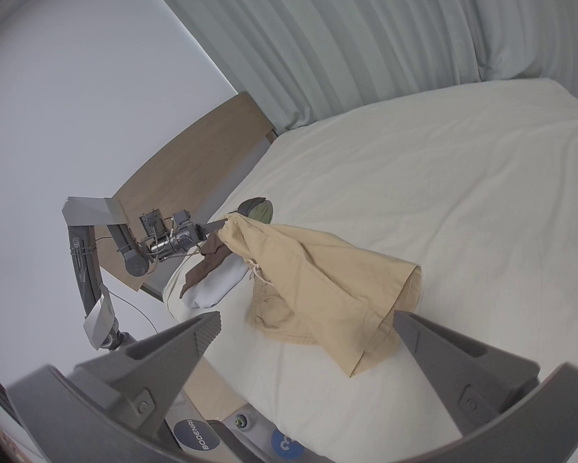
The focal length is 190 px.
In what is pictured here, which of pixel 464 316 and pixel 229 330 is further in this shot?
pixel 229 330

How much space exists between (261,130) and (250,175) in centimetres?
48.5

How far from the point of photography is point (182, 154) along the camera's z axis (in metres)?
0.992

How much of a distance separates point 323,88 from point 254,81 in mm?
520

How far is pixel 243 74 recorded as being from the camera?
1098 millimetres

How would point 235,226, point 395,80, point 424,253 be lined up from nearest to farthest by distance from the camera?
point 424,253, point 235,226, point 395,80

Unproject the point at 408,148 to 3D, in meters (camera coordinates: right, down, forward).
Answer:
(0.396, -0.274, 0.514)

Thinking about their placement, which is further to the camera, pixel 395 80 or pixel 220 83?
pixel 220 83

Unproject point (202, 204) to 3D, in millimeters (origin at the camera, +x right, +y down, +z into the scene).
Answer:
(-545, -161, 1129)

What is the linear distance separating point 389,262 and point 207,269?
24.28 inches

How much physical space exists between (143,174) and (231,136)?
2.094 feet

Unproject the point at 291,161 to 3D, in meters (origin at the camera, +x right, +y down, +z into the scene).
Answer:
(0.012, -0.367, 0.953)

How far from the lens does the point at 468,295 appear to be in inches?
8.56

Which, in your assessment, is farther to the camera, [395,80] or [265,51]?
[265,51]

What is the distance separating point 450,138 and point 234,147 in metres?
1.244

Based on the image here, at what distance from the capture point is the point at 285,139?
1292 millimetres

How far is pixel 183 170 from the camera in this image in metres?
1.004

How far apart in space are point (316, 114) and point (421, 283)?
4.381 ft

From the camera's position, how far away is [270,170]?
1035 millimetres

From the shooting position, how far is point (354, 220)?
472mm

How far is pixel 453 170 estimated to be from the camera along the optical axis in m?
0.363

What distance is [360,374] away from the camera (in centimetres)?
25.7

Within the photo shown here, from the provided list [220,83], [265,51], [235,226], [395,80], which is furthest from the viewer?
[220,83]
